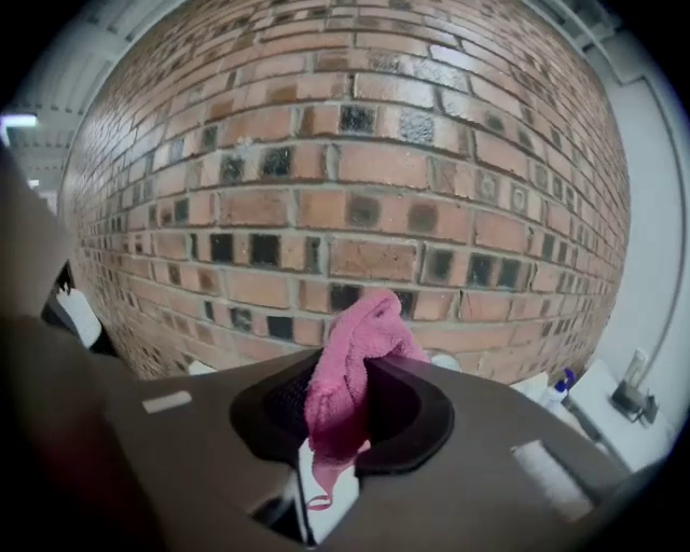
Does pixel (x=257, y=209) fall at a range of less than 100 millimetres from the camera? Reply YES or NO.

NO

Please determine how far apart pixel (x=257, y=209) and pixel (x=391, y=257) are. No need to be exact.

That's roughly 188 millimetres.

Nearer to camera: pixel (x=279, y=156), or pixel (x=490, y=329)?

It looks like pixel (x=279, y=156) is nearer.

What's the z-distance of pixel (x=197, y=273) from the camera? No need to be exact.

The depth is 224 millimetres.

